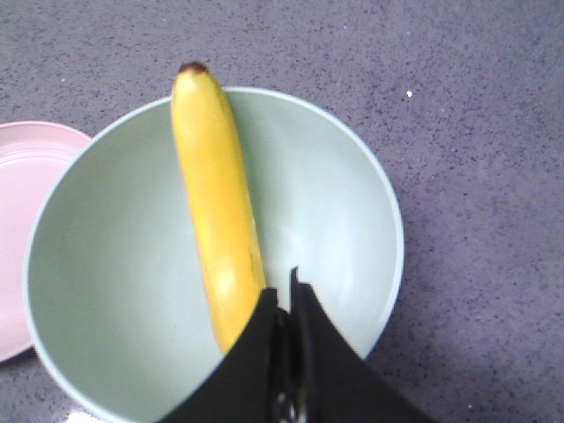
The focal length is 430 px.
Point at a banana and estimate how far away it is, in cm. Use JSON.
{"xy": [204, 129], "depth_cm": 25.2}
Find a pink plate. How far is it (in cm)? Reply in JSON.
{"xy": [38, 150], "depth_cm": 36.8}
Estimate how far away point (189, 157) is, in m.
0.257
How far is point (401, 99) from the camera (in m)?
0.390
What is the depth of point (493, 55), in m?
0.407
